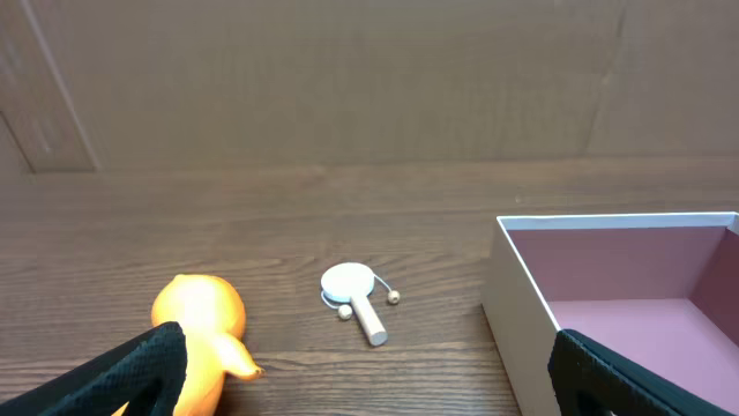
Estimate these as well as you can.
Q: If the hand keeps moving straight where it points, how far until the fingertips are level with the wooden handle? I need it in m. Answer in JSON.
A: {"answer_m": 0.159}
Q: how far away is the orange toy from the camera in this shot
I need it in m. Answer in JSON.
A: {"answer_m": 0.263}
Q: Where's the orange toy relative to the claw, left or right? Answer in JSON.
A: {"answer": "left"}
